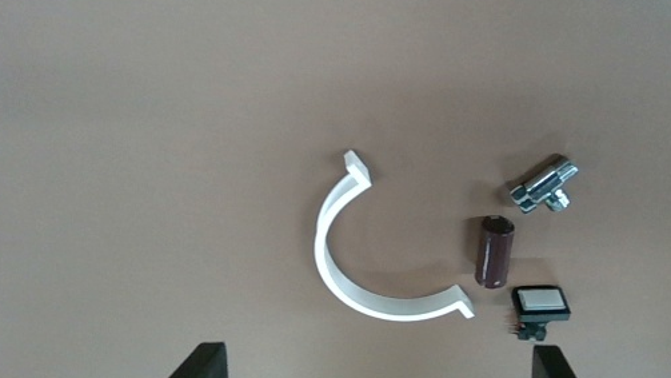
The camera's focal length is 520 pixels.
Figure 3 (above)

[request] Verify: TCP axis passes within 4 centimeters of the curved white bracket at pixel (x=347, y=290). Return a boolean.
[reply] False
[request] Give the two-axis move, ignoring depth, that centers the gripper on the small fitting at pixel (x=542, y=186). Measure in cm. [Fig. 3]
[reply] right 12, up 3
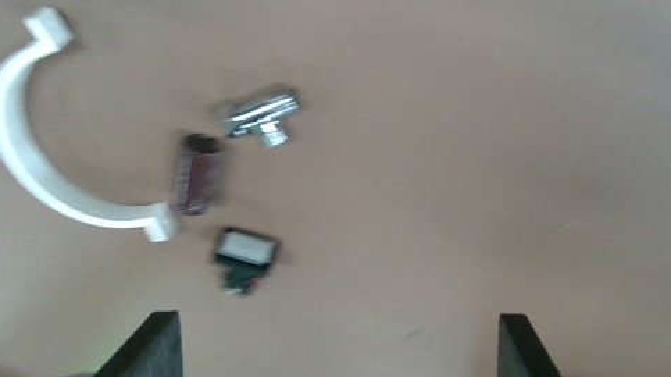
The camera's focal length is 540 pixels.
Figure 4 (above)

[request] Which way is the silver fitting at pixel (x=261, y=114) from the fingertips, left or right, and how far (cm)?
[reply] left 7
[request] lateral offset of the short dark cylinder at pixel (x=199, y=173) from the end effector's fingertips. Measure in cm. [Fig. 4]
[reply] left 12
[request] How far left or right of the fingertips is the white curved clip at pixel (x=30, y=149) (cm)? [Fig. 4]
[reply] left 27
